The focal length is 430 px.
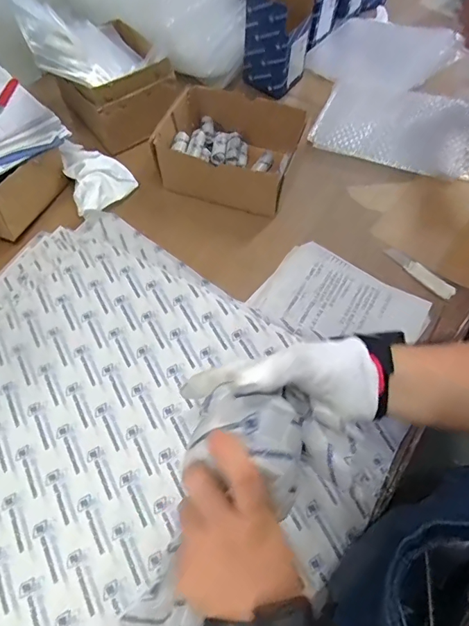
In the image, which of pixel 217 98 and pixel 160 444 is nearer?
pixel 160 444

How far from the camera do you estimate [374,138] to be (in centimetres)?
75.1

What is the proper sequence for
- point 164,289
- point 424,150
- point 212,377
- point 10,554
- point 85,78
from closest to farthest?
point 212,377 < point 10,554 < point 164,289 < point 85,78 < point 424,150

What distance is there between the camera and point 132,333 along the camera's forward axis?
54.6 cm

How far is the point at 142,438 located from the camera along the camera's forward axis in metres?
0.480

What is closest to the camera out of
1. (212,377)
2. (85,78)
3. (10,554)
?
(212,377)

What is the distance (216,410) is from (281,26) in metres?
0.703

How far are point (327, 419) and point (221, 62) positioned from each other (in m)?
0.739

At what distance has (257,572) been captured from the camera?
0.869ft

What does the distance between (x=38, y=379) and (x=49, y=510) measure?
0.490 feet

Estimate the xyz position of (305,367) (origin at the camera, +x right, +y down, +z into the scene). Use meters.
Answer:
(0.053, 0.040, 0.322)

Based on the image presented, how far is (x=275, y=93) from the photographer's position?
2.736ft

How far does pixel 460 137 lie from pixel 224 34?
46.2 cm

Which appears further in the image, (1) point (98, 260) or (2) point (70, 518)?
(1) point (98, 260)

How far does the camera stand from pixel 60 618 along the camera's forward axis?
39.3cm

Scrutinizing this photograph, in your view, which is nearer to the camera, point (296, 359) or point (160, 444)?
point (296, 359)

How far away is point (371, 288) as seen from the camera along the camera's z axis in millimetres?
606

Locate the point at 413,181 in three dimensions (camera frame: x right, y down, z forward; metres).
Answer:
(0.284, -0.209, 0.690)

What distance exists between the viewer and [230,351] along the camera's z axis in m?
0.532

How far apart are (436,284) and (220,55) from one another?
1.897 ft

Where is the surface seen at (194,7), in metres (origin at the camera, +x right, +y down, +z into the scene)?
(-0.074, -0.562, 0.800)

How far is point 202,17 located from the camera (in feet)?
2.627

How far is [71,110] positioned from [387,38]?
2.422 ft
